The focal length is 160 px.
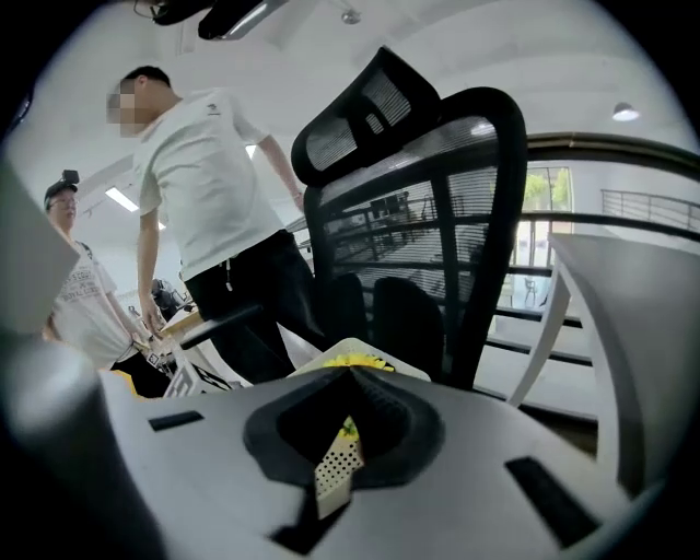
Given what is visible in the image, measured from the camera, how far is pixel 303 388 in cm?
7.0
